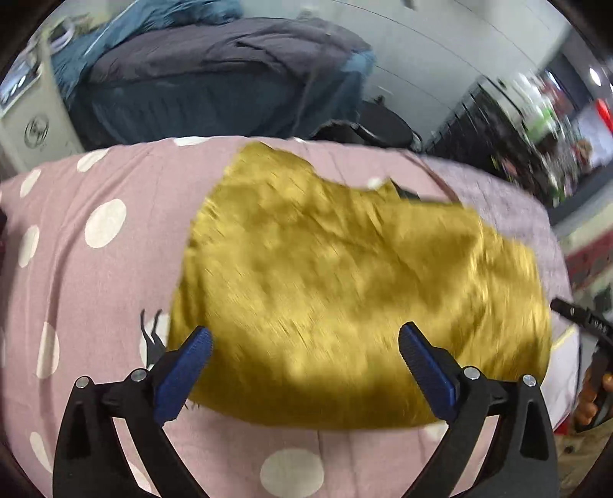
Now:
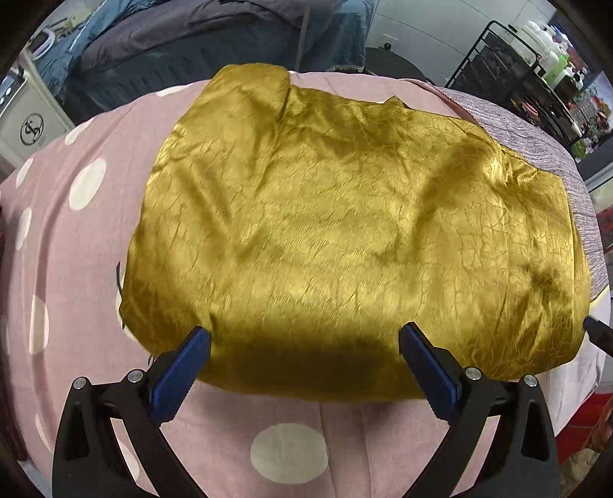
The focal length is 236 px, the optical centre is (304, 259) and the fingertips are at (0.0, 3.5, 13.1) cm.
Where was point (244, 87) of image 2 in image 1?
[271, 177]
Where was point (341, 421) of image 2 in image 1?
[335, 446]
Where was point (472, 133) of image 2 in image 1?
[456, 216]
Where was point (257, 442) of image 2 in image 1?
[265, 465]
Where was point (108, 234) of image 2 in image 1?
[129, 281]
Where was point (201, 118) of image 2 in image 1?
[233, 201]
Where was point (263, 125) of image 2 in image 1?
[285, 211]
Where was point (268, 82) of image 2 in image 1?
[291, 174]
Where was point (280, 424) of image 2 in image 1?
[284, 449]
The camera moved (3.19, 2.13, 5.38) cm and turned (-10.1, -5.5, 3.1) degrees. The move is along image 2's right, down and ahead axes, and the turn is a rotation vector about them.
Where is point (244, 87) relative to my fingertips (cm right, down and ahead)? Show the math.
Same point in image 1: (271, 177)
Lens distortion: too large to triangulate
Depth by eye ≈ 15.0 cm
Right of the camera ≈ -4.9 cm
Down from the camera ≈ -14.1 cm
Offset = (right, down, depth) − fingertips = (-4.9, -14.1, 15.0) − (0.0, 3.5, 13.1) = (-4.9, -17.6, 1.9) cm
Between the fingers? no
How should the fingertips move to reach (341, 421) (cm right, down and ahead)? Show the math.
Same point in image 1: (335, 446)
Lens distortion: too large to triangulate
Depth by eye ≈ 17.8 cm
Right of the camera ≈ 3.3 cm
Down from the camera ≈ 14.8 cm
Offset = (right, down, depth) − fingertips = (3.3, 14.8, 17.8) − (0.0, 3.5, 13.1) = (3.3, 11.3, 4.7) cm
Between the fingers? no
